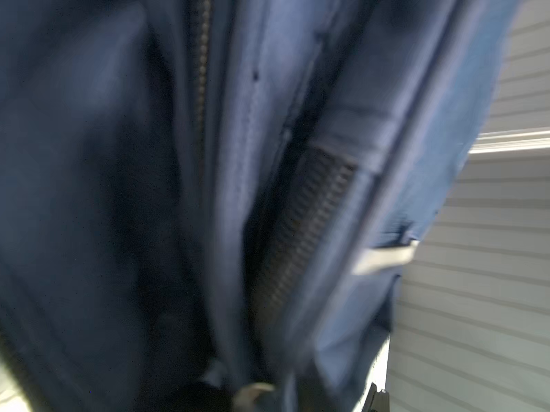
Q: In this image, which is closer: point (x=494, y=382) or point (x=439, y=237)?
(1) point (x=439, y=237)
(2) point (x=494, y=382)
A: 2
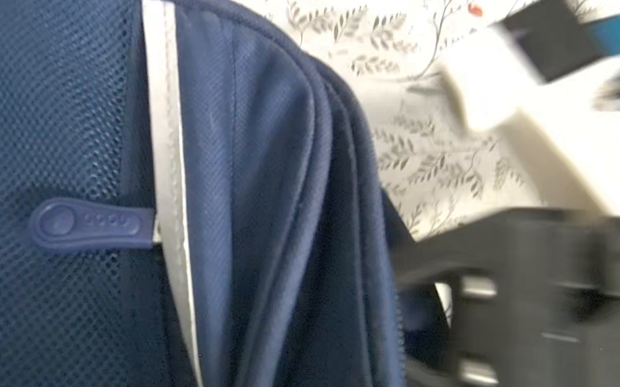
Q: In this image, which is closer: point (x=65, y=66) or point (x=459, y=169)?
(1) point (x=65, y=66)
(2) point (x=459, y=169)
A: 1
